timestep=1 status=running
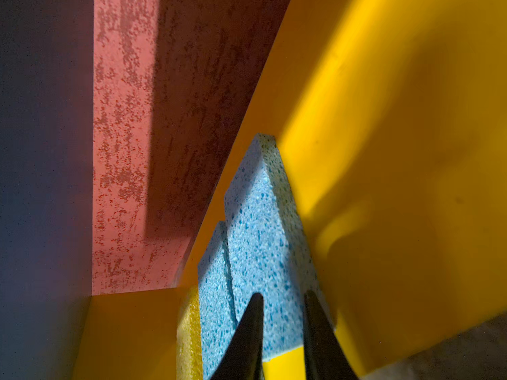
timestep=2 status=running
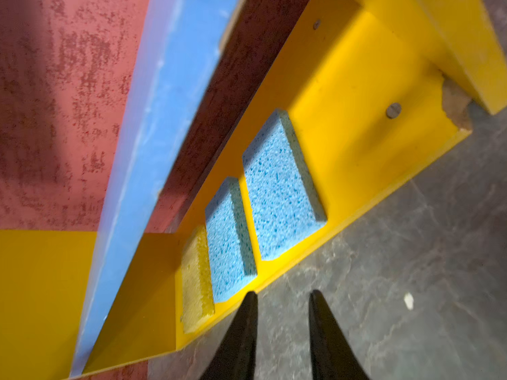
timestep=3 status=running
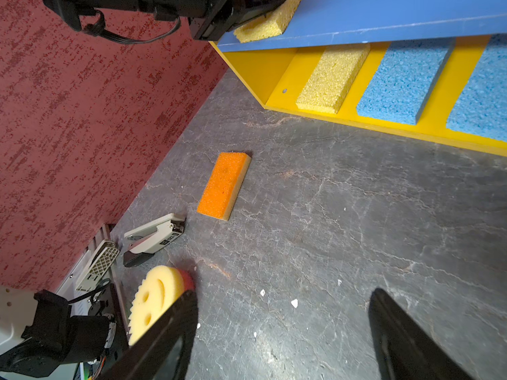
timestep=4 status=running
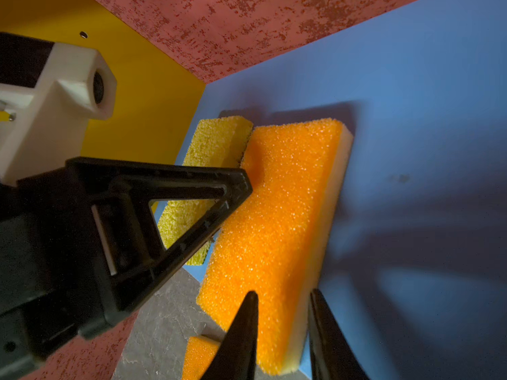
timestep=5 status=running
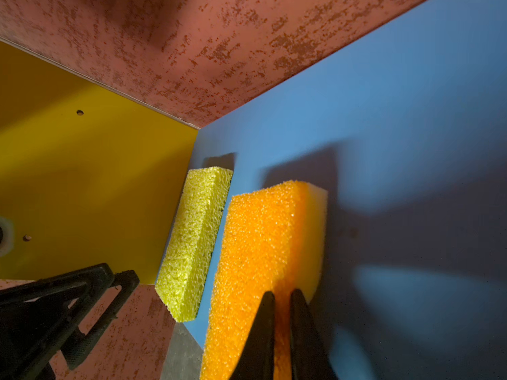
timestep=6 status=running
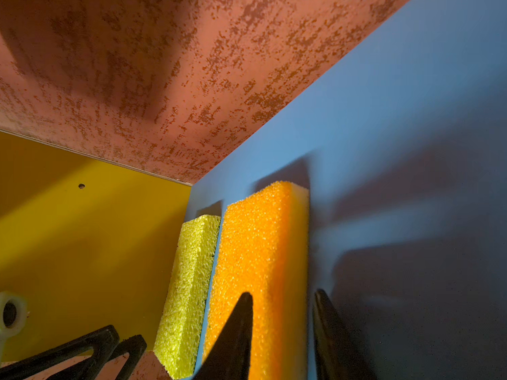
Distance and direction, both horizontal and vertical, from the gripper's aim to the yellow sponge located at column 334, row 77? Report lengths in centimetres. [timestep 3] Right 8.4 cm / up 5.7 cm.
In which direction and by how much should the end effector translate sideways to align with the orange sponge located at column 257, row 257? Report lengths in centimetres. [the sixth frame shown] Left 1.2 cm.
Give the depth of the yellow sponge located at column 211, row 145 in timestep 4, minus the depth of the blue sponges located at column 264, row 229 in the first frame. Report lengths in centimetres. 8.2 cm.
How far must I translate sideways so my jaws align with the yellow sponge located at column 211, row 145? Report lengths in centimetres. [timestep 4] Left 6.4 cm.
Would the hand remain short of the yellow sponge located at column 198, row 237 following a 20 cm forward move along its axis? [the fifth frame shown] No.
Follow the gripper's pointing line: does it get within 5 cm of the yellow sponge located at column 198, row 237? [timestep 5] No.
